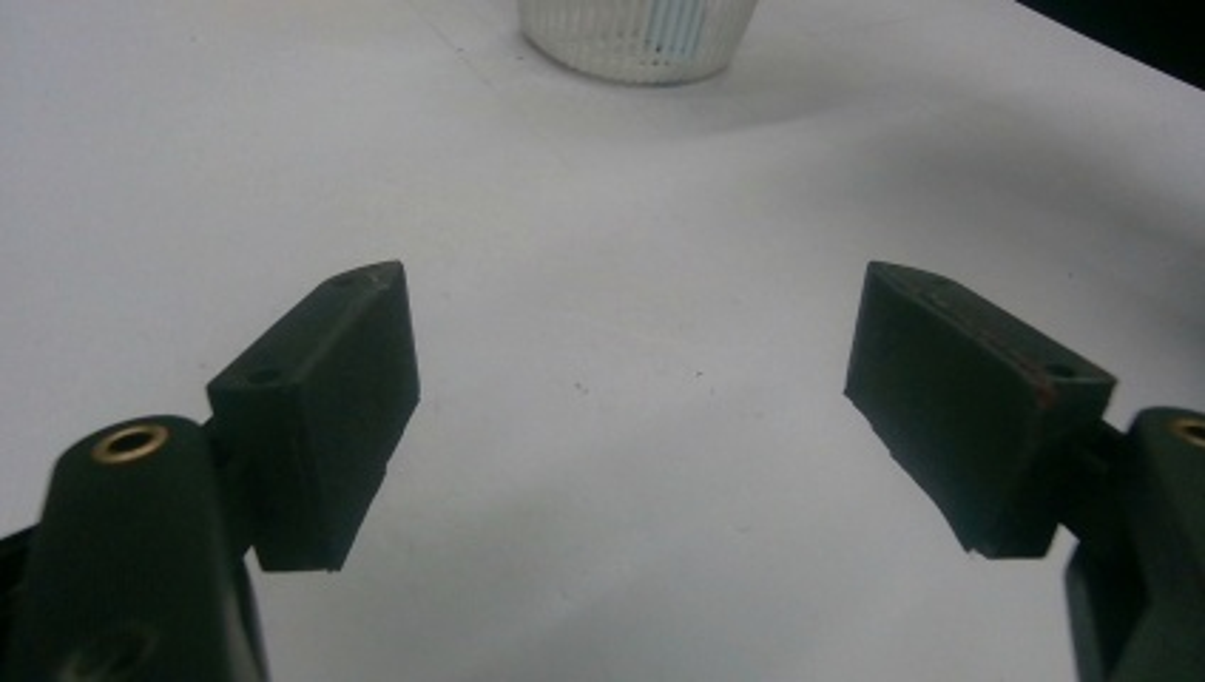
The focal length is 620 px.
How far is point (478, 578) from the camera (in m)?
0.145
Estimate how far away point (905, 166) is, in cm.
31.6
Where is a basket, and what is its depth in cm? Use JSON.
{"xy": [635, 32], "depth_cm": 29.2}
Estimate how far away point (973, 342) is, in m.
0.081
